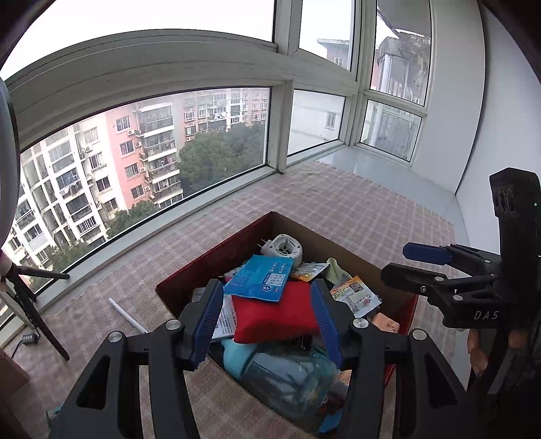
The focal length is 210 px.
Which would the camera see as farther away: the surface at (x=318, y=360) or the surface at (x=214, y=276)? -> surface at (x=214, y=276)
What's the distance from my viewpoint to the red pouch @ (x=274, y=317), in inches? Number only. -> 7.6
is the surface at (x=318, y=136) nearer to camera compared to the white pen @ (x=126, y=314)
(Y/N) -> N
What's the distance from my viewpoint to the surface at (x=337, y=126), in inches? Number only. -> 42.5
